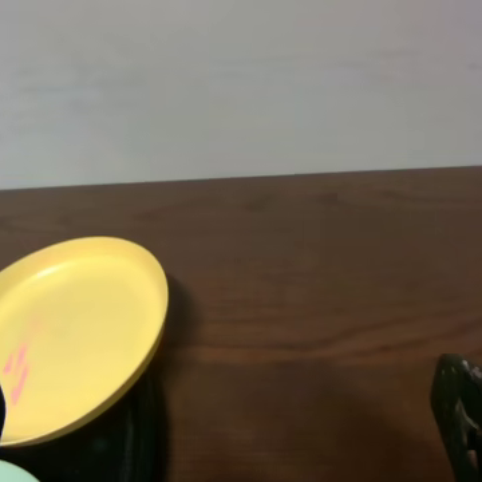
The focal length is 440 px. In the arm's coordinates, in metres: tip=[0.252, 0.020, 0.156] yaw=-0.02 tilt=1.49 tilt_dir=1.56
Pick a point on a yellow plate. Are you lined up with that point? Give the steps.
Yellow plate: pixel (48, 334)
Where the gripper would land if it went straight down: below the picture
Offset right in the picture ≈ -0.137 m
Offset up in the picture ≈ 0.195 m
Picture right, in the arm's axes = (cos(yaw), sin(yaw)) = (cos(-0.02), sin(-0.02)) = (1.000, -0.020)
Picture up, in the arm's axes = (-sin(yaw), cos(yaw)) = (0.020, 1.000)
Move = offset right × picture right + offset up × picture up = -0.137 × (1.000, -0.020) + 0.195 × (0.020, 1.000) = (-0.133, 0.198) m
Target = tip + move = (0.252, 0.020) + (-0.133, 0.198) = (0.119, 0.218) m
Distance to move = √((-0.133)² + 0.198²) = 0.239 m
Lined up (within 0.02 m)? 0.239 ≥ 0.02, so no
